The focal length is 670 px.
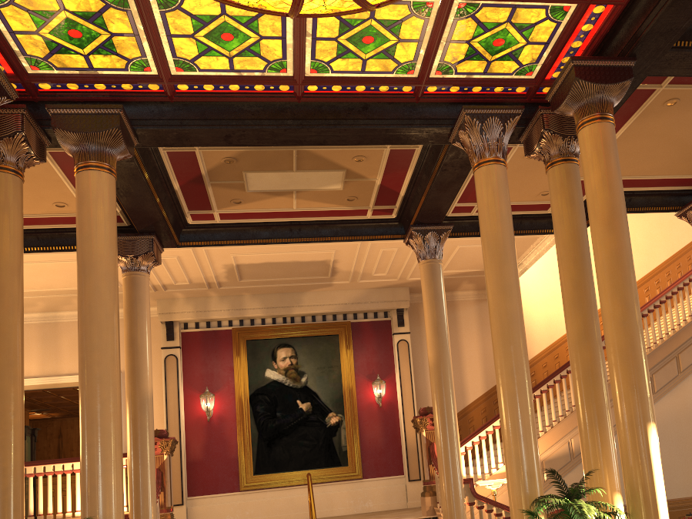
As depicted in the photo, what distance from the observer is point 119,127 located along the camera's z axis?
6.85m

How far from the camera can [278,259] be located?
1250 centimetres

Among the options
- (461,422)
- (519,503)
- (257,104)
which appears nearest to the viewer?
(519,503)

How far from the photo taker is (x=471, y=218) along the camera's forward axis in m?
10.8

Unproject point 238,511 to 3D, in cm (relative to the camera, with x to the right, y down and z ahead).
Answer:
(-217, 513, 1334)

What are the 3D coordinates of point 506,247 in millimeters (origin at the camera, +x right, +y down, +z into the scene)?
(1642, -128, 6884)

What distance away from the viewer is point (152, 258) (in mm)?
9894

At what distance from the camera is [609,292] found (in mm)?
5994

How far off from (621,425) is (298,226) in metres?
6.22

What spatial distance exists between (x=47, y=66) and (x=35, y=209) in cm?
338

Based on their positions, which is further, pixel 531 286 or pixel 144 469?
pixel 531 286

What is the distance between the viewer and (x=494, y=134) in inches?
285

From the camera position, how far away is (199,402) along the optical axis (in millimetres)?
14055

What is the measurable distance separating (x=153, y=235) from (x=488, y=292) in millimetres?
5116

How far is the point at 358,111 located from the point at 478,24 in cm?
158

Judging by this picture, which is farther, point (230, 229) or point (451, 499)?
point (230, 229)

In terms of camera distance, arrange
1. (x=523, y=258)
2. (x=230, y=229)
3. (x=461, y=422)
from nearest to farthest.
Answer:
1. (x=230, y=229)
2. (x=523, y=258)
3. (x=461, y=422)

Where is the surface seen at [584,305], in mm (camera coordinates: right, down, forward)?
(2468, 452, 6748)

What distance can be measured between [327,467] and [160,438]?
14.9 feet

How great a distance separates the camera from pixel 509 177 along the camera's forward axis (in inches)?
378

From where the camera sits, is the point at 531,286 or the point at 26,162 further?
the point at 531,286

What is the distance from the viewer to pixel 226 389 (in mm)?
14184

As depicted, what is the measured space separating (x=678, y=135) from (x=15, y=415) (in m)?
8.22
